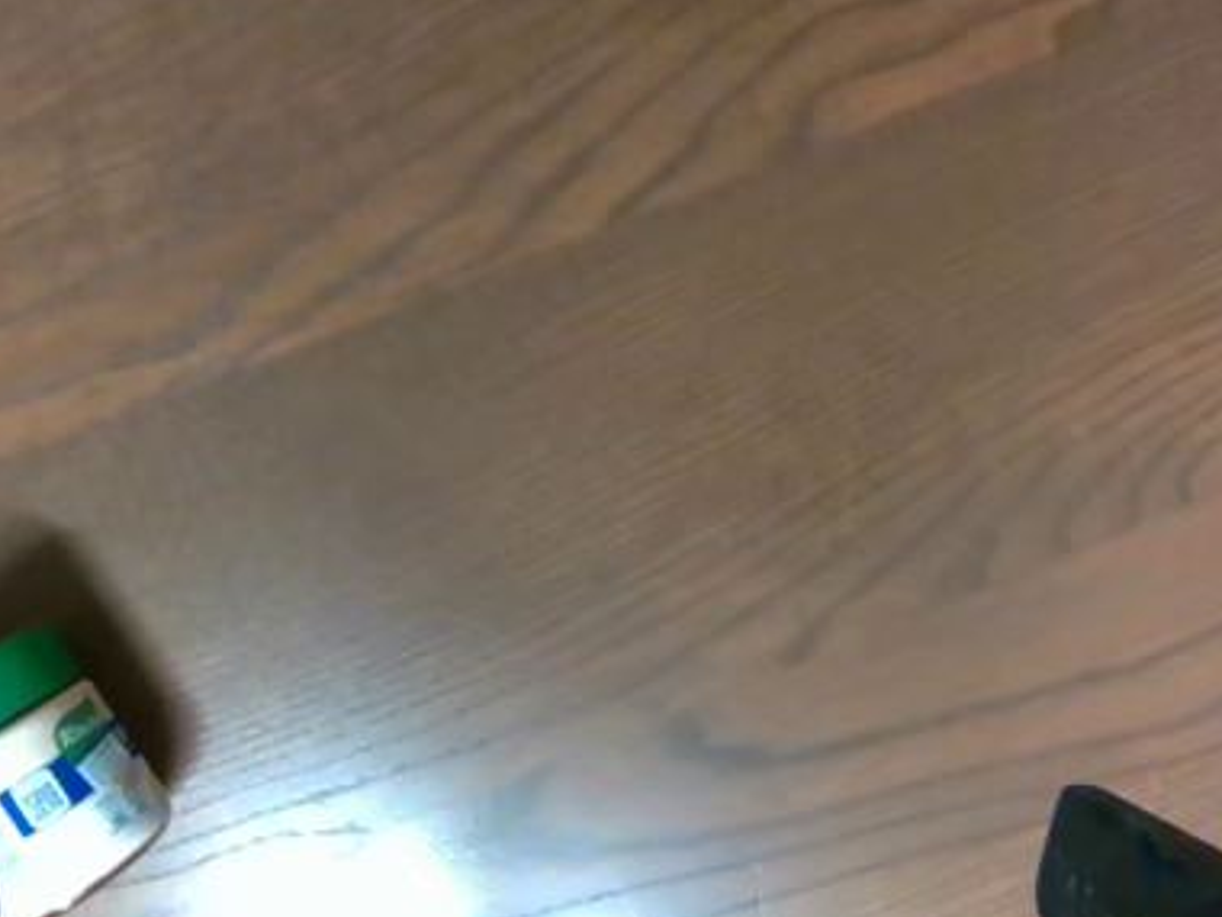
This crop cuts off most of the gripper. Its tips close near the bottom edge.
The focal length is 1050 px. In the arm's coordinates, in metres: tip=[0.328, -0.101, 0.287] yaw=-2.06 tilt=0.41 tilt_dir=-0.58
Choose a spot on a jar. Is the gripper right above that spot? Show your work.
Jar: at (27, 780)
Where the gripper would land: (468, 586)
Gap right in the picture ≈ -0.136 m
Gap up in the picture ≈ -0.054 m
Picture right, in the arm's axes = (cos(yaw), sin(yaw)) = (cos(-2.06), sin(-2.06)) = (-0.470, -0.883)
Picture up, in the arm's axes = (-sin(yaw), cos(yaw)) = (0.883, -0.470)
Move = gap right × picture right + gap up × picture up = -0.136 × (-0.470, -0.883) + (-0.054) × (0.883, -0.470) = (0.016, 0.145) m
Target = tip + move = (0.328, -0.101) + (0.016, 0.145) = (0.344, 0.044) m
Distance to move = √(0.016² + 0.145²) = 0.146 m
Lined up (within 0.02 m)? 0.146 ≥ 0.02, so no
